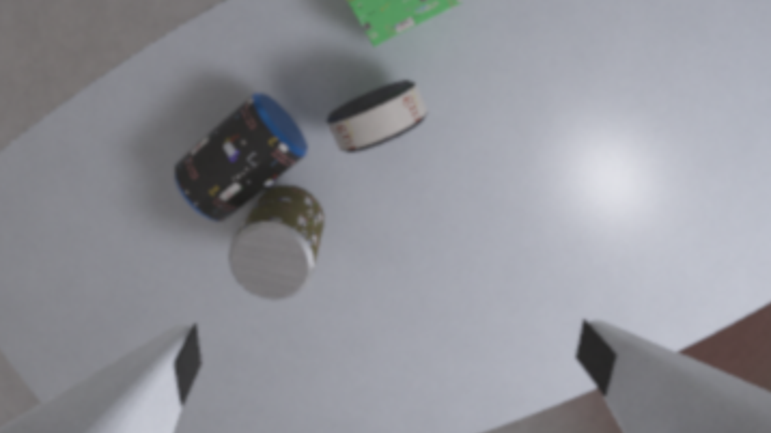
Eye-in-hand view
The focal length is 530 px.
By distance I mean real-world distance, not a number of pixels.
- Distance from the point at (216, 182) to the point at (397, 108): 7 in
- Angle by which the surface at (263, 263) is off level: 0 degrees
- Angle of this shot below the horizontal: 69 degrees
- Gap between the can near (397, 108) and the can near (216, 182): 1 in
